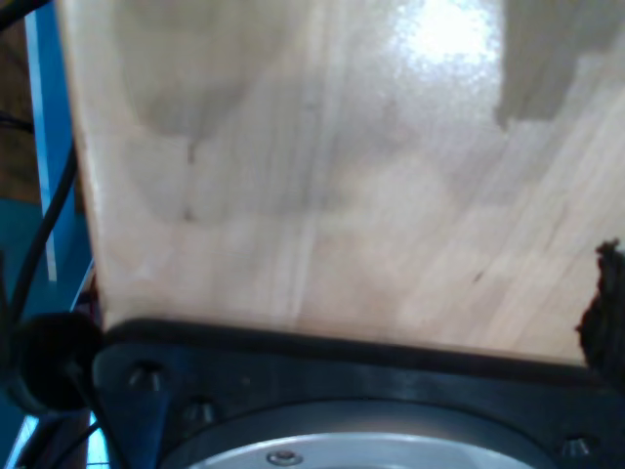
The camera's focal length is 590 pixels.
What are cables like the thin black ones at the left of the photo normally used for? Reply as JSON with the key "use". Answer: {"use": "carrying electrical power or signals"}
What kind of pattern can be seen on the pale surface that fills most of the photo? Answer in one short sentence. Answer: It has a streaky wood grain pattern.
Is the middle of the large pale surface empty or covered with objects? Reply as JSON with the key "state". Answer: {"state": "empty"}
Give the 3D distance separating the black base plate at pixel 342,362 and the wooden table at pixel 342,195. Measure in centimeters. Answer: 5 centimeters
